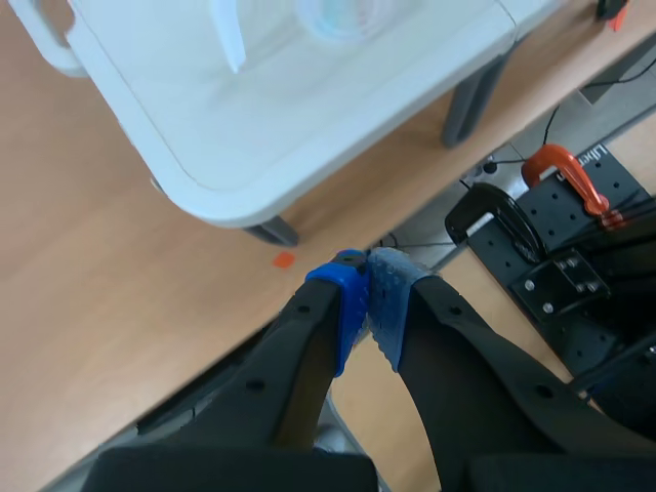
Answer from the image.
[request] Depth check: is the table leg at (468,99) in front of the point at (104,250) from the camera's point of view? (Y/N)
[reply] Y
[request] Depth-wise, the point at (80,427) or the point at (224,162): which comes first? Answer in a sentence.
[reply] The point at (224,162) is closest.
[request] Compared to the point at (245,104), how much farther from the lens is the point at (6,152)? Tell me briefly.
[reply] 28.2 centimeters more distance.
[request] Range to the point at (260,414)? Tell me briefly.
[reply] Roughly 6.3 centimeters from the viewpoint.
[request] What's the distance from my viewpoint to the point at (629,97)? Tell me briefly.
[reply] 118.4 centimeters or so.
[request] Kindly provide the distance between the table leg at (468,99) and the point at (245,104). Answer in a sentence.
[reply] I get 21.1 centimeters.
